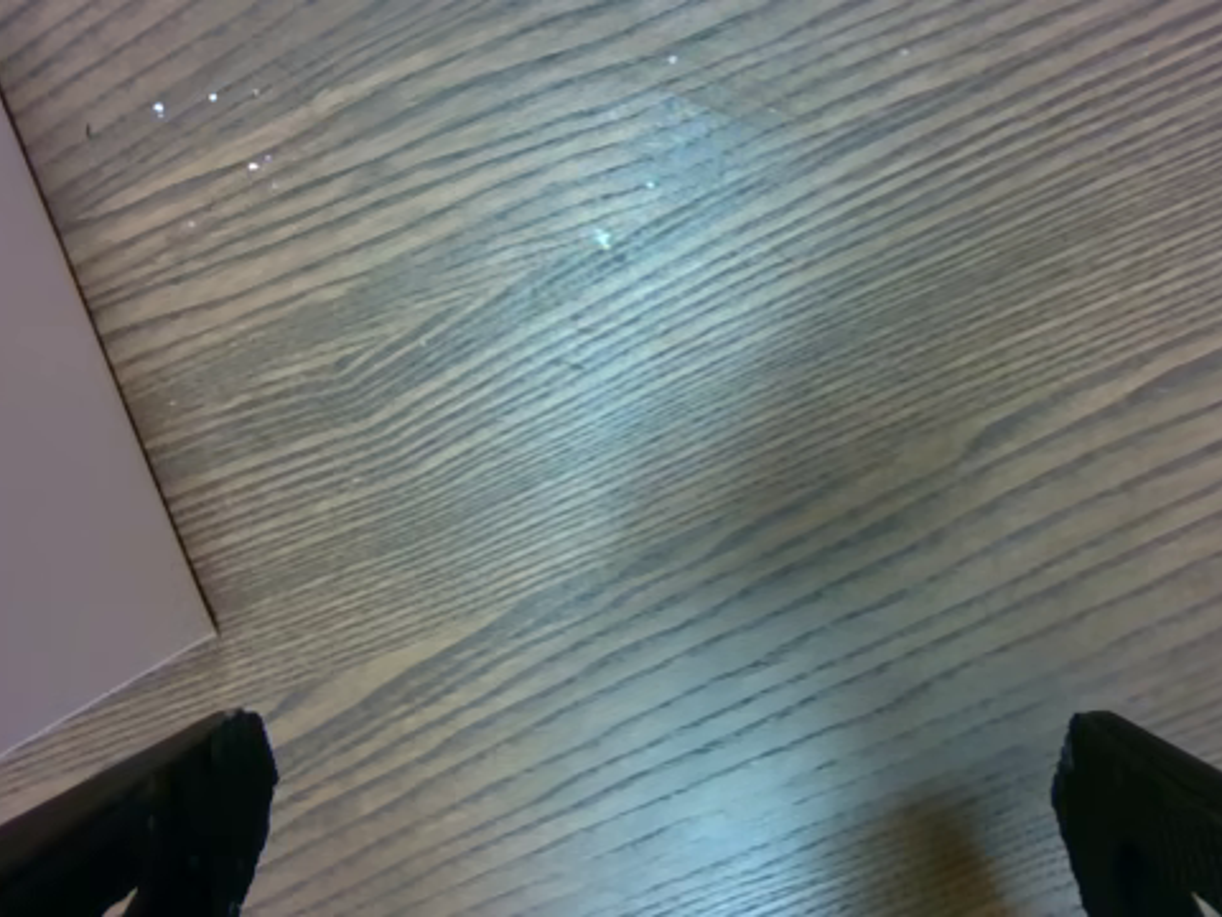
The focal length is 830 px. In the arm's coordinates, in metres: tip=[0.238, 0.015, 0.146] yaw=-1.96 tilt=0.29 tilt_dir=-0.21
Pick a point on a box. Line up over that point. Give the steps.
Box: pixel (24, 597)
Going straight down, the gripper lands at: (682, 499)
Gap right in the image ~ -0.160 m
Gap up in the image ~ -0.015 m
Image right, in the arm's axes = (cos(yaw), sin(yaw)) = (cos(-1.96), sin(-1.96)) = (-0.379, -0.925)
Image up, in the arm's axes = (-sin(yaw), cos(yaw)) = (0.925, -0.379)
Move = gap right * image right + gap up * image up = -0.160 * (-0.379, -0.925) + (-0.015) * (0.925, -0.379) = (0.047, 0.154) m
Goal = tip + move = (0.238, 0.015) + (0.047, 0.154) = (0.285, 0.169) m
Distance to move = sqrt(0.047**2 + 0.154**2) = 0.161 m
Lined up to begin with (within 0.02 m)? 0.161 >= 0.02, so no
